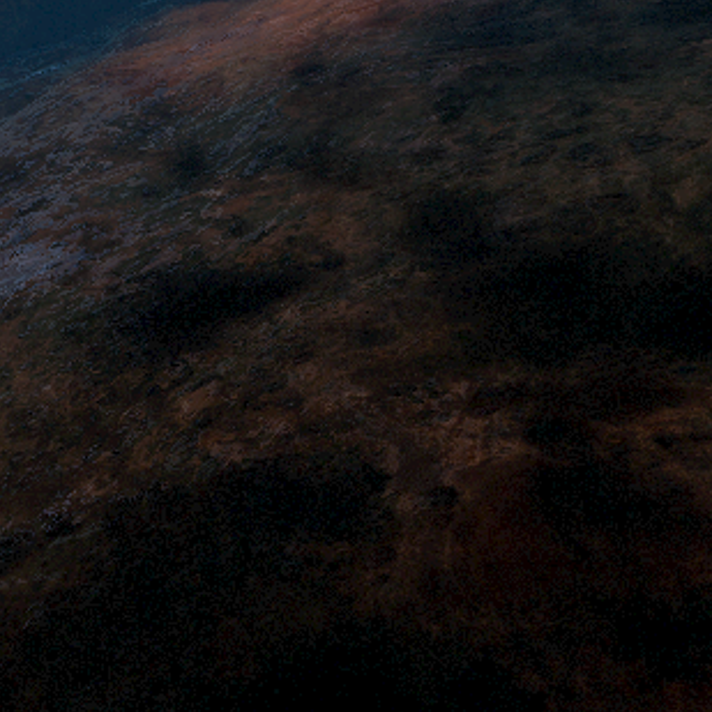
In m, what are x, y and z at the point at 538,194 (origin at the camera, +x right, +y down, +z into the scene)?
(0.79, -0.70, 3.44)

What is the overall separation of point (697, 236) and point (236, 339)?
1.78 meters

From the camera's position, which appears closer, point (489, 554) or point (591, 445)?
point (489, 554)

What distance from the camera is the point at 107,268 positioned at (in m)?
4.13

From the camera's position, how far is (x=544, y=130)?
4.04 m

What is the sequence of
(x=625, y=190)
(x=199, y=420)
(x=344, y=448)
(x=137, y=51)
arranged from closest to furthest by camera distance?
(x=344, y=448) → (x=199, y=420) → (x=625, y=190) → (x=137, y=51)

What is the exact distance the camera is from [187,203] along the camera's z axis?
4708 mm

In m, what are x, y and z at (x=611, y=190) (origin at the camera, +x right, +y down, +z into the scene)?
(1.04, -0.68, 3.24)

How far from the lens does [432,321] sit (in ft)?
9.42

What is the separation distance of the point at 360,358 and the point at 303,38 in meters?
6.08

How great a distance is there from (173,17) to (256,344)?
10.0 metres

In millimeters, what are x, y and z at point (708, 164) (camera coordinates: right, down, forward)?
(1382, -747, 3146)

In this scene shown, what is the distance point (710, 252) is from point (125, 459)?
2.19 m

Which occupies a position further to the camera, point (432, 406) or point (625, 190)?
point (625, 190)

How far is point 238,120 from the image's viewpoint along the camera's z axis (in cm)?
589

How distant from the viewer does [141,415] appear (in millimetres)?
2794

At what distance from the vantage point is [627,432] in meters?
1.95

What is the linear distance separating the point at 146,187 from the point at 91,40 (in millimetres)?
9436

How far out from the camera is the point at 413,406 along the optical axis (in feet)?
7.92

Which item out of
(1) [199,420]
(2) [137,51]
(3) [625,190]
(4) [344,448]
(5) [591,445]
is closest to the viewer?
(5) [591,445]

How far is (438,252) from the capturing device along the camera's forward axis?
131 inches

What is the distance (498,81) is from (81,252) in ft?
9.25

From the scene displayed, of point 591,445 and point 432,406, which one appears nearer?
point 591,445
